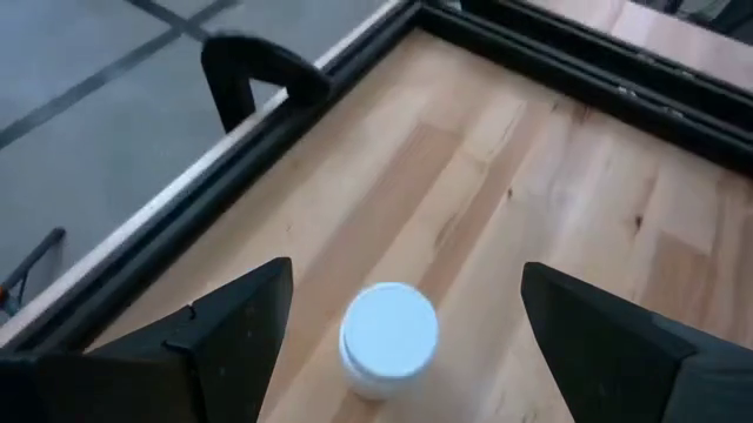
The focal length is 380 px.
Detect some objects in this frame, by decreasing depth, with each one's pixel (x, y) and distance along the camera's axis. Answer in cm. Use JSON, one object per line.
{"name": "black plastic handle", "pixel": [228, 61], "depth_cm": 26.3}
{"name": "white bottle", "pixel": [388, 335], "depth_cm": 14.0}

